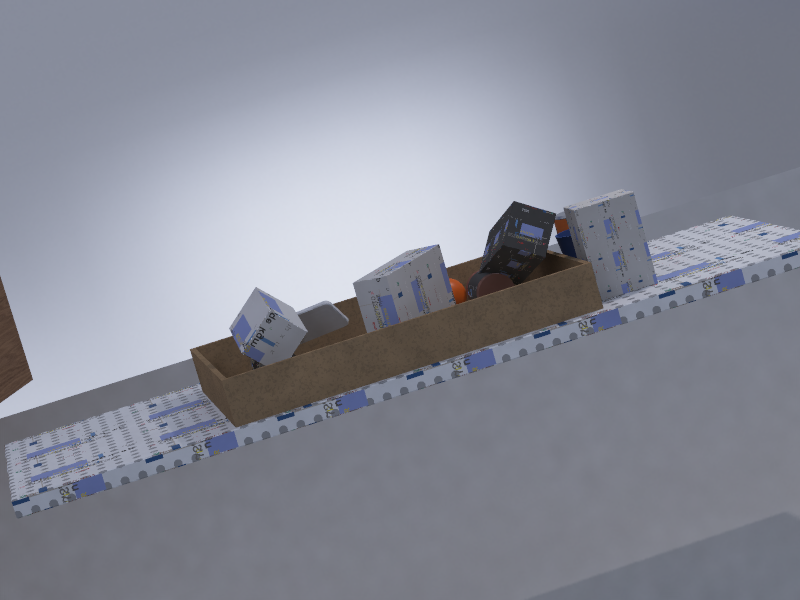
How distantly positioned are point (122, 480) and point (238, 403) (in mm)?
208

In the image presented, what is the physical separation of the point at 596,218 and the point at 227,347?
0.67m

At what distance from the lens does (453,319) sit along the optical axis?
3595mm

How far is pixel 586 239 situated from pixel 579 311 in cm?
12.7

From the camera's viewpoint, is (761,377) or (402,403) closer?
(761,377)

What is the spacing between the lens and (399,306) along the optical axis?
3.62m

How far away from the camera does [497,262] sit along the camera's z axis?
12.430 ft

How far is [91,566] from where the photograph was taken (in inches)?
220.55

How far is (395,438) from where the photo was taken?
19.798ft

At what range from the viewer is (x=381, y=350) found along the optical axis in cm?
357.6

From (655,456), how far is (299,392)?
1724 mm

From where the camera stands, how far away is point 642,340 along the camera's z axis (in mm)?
6360

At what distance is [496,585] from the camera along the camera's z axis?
4.50 metres

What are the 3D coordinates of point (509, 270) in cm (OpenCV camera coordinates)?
(17.8, -4.8, 381.5)

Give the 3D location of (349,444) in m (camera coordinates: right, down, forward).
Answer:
(-0.132, 0.377, 6.121)

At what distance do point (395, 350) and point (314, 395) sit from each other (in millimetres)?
142

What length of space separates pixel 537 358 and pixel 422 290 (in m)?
2.85

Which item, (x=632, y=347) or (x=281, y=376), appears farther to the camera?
(x=632, y=347)

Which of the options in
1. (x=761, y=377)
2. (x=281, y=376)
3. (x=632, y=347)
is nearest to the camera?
(x=281, y=376)

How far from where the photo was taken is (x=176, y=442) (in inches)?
140.14

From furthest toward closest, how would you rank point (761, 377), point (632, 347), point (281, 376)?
point (632, 347)
point (761, 377)
point (281, 376)

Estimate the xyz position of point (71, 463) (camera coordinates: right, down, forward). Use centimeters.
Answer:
(-50.8, 25.3, 363.4)
